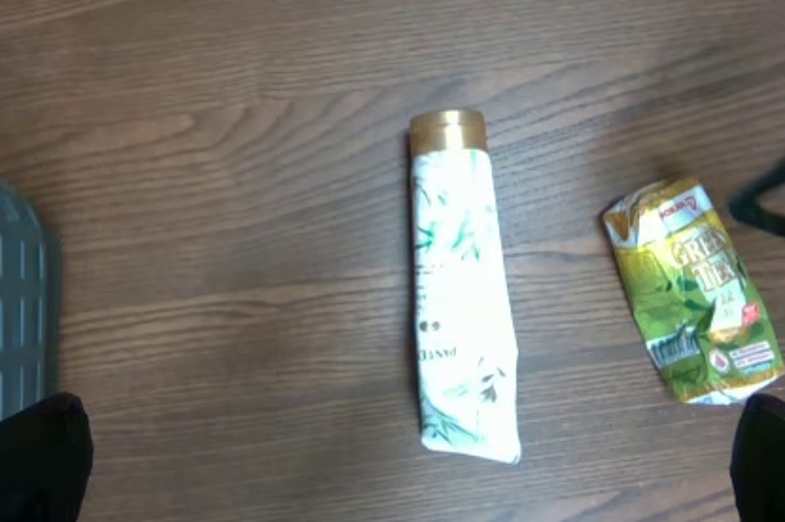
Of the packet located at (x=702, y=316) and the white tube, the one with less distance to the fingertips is the white tube.
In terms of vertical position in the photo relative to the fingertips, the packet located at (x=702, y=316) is further up.
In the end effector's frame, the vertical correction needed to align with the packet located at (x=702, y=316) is 137 mm down.
